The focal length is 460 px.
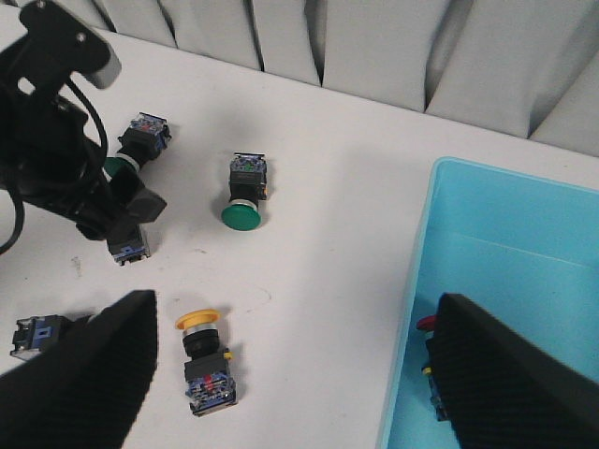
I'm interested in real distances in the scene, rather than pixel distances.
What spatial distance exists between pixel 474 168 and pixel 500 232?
9.2 cm

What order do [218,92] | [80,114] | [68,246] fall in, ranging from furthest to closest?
[218,92] > [68,246] > [80,114]

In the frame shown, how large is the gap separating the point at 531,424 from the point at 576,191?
0.337m

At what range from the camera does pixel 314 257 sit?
0.449 m

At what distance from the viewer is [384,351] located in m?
0.403

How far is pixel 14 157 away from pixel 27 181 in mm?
18

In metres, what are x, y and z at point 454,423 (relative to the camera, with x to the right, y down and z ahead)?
(0.036, 0.048, 0.107)

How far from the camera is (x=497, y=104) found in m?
0.487

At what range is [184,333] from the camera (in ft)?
1.258

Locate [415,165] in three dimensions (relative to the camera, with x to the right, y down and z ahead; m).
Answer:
(0.129, -0.053, 0.504)

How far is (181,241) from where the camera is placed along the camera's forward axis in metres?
0.457

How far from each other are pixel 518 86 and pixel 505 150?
0.076m

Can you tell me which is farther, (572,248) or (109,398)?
(572,248)

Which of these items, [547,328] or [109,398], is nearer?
[109,398]

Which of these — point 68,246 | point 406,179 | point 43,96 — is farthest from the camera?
point 406,179

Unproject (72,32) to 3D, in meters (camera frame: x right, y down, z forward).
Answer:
(-0.129, -0.104, 0.268)

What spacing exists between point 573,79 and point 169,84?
17.22 inches

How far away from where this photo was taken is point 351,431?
37.2 cm

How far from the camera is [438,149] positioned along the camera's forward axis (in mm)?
514

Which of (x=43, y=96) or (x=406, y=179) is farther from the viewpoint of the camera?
(x=406, y=179)

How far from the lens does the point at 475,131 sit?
1.720 feet

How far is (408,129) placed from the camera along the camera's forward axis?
52.8cm

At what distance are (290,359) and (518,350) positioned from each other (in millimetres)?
330
